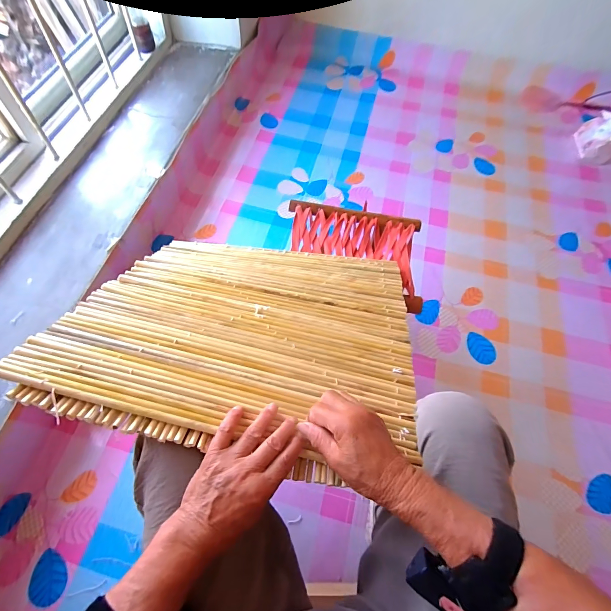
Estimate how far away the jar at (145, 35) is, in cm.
97.6
